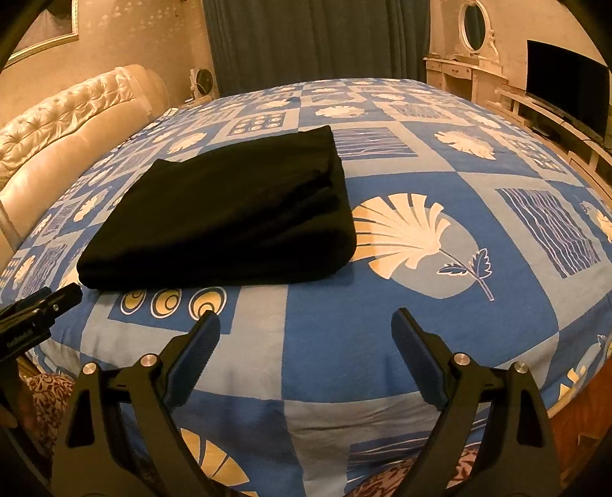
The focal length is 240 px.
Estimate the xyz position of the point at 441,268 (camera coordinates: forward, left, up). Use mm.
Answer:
(170, -111, -16)

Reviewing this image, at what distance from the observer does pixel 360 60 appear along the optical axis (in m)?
2.12

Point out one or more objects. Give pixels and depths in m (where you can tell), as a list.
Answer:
- dark screen (566, 88)
- pants (229, 218): 0.168 m
- cover (420, 306): 0.151 m

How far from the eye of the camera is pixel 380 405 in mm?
109

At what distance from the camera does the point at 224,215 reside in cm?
17.1

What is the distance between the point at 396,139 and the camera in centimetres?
36.2

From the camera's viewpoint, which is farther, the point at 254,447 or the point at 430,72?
the point at 430,72

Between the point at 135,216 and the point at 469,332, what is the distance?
32.1cm

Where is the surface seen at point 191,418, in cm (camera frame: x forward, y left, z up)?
(11.1, 7.6, -11.2)

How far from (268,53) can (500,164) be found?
2929 millimetres

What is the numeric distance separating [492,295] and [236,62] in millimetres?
3212

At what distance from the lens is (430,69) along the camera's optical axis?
192.0 centimetres

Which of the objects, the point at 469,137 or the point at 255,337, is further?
the point at 469,137

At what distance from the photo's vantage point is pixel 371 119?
0.46 metres

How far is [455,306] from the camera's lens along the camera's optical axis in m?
0.14

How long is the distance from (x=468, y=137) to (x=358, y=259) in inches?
16.55

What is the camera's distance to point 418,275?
17.0 centimetres

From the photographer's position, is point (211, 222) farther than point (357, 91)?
No
